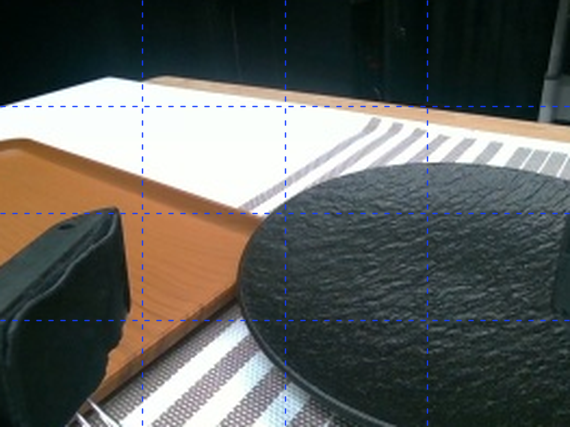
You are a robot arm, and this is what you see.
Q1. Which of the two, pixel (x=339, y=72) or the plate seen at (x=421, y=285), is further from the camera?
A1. pixel (x=339, y=72)

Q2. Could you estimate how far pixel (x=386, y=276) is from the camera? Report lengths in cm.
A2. 23 centimetres

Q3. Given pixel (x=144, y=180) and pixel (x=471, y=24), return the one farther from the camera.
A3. pixel (x=471, y=24)

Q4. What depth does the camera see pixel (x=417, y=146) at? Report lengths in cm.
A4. 39 centimetres

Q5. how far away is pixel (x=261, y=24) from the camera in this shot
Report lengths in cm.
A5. 161 centimetres

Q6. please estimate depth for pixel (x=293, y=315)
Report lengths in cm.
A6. 21 centimetres

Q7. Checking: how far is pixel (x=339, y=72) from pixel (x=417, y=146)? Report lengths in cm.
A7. 139 centimetres

